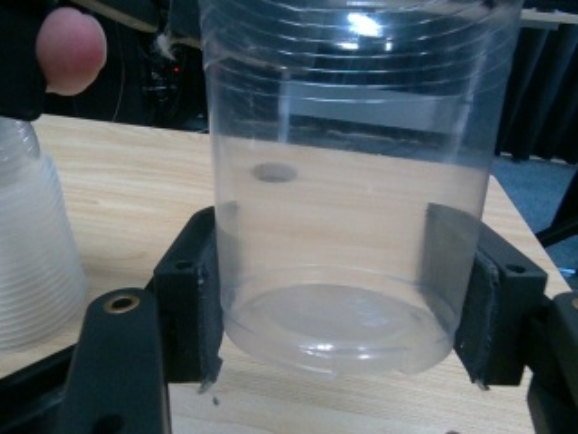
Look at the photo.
For this image, is the camera closer to the wooden table at x=132, y=181 or not, when compared with the spot at pixel x=333, y=69? (Y/N)
Answer: N
depth check: the spot at pixel x=141, y=255 vs the spot at pixel x=392, y=232, which is farther
Answer: The spot at pixel x=141, y=255
How much distance separates the camera from the spot at pixel x=371, y=272? No need to be exact.
Answer: 3 inches
checking depth order, the spot at pixel x=186, y=91 or the spot at pixel x=280, y=203 nearer the camera?
Answer: The spot at pixel x=280, y=203
What distance separates the spot at pixel x=295, y=201 from the camera? No need to be exact.
Answer: 3 inches
